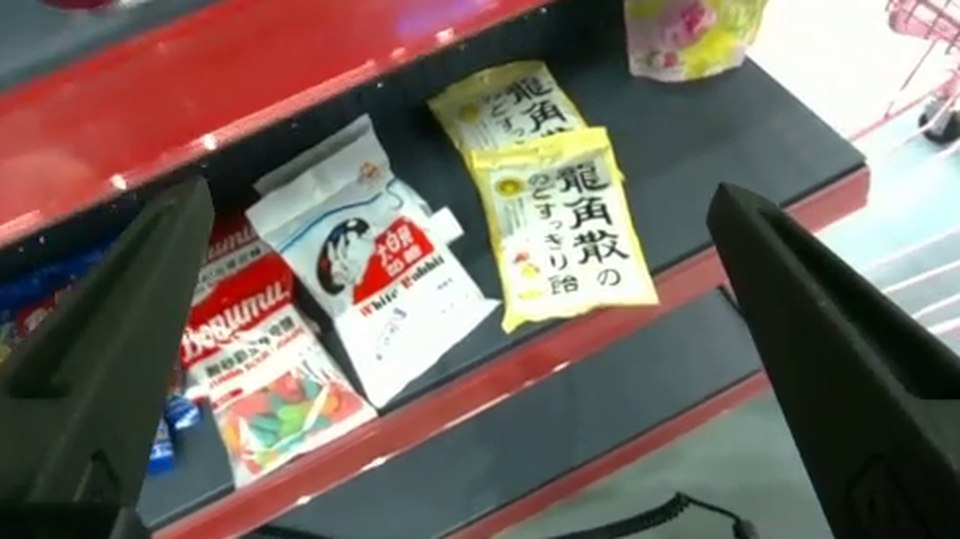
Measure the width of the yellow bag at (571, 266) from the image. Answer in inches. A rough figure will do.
roughly 5 inches
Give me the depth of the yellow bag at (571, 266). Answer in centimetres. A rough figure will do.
It's 56 centimetres away.
